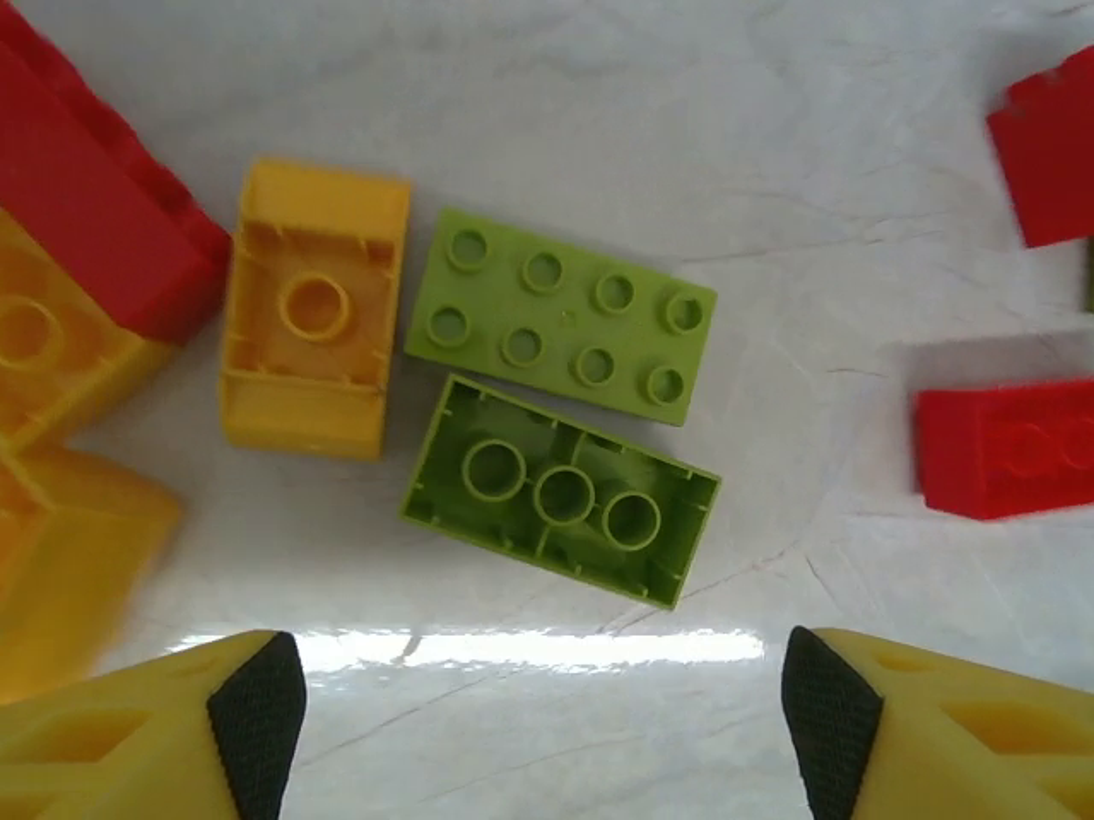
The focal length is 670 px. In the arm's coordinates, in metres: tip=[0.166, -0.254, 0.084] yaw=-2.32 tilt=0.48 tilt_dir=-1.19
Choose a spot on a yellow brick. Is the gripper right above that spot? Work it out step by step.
Yellow brick: at (313, 308)
Spot straight below the gripper: (476, 554)
Error right in the image ≈ -0.035 m
Error up in the image ≈ 0.055 m
Image right, in the arm's axes = (cos(yaw), sin(yaw)) = (cos(-2.32), sin(-2.32)) = (-0.681, -0.732)
Image up, in the arm's axes = (-sin(yaw), cos(yaw)) = (0.732, -0.681)
Move = error right · image right + error up · image up = -0.035 · (-0.681, -0.732) + 0.055 · (0.732, -0.681) = (0.064, -0.012) m
Target = tip + move = (0.166, -0.254) + (0.064, -0.012) = (0.230, -0.266) m
Distance to move = √(0.064² + (-0.012)²) = 0.065 m
Lined up (within 0.02 m)? 0.065 ≥ 0.02, so no
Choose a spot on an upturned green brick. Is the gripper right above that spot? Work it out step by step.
Upturned green brick: at (561, 496)
Spot straight below the gripper: (476, 554)
Error right in the image ≈ 0.016 m
Error up in the image ≈ 0.015 m
Image right, in the arm's axes = (cos(yaw), sin(yaw)) = (cos(-2.32), sin(-2.32)) = (-0.681, -0.732)
Image up, in the arm's axes = (-sin(yaw), cos(yaw)) = (0.732, -0.681)
Move = error right · image right + error up · image up = 0.016 · (-0.681, -0.732) + 0.015 · (0.732, -0.681) = (0.000, -0.022) m
Target = tip + move = (0.166, -0.254) + (0.000, -0.022) = (0.166, -0.276) m
Distance to move = √(0.000² + (-0.022)²) = 0.022 m
Lined up (within 0.02 m)? 0.022 ≥ 0.02, so no
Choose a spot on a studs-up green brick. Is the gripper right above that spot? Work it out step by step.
Studs-up green brick: at (561, 316)
Spot straight below the gripper: (476, 554)
Error right in the image ≈ 0.015 m
Error up in the image ≈ 0.054 m
Image right, in the arm's axes = (cos(yaw), sin(yaw)) = (cos(-2.32), sin(-2.32)) = (-0.681, -0.732)
Image up, in the arm's axes = (-sin(yaw), cos(yaw)) = (0.732, -0.681)
Move = error right · image right + error up · image up = 0.015 · (-0.681, -0.732) + 0.054 · (0.732, -0.681) = (0.029, -0.048) m
Target = tip + move = (0.166, -0.254) + (0.029, -0.048) = (0.195, -0.302) m
Distance to move = √(0.029² + (-0.048)²) = 0.056 m
Lined up (within 0.02 m)? 0.056 ≥ 0.02, so no
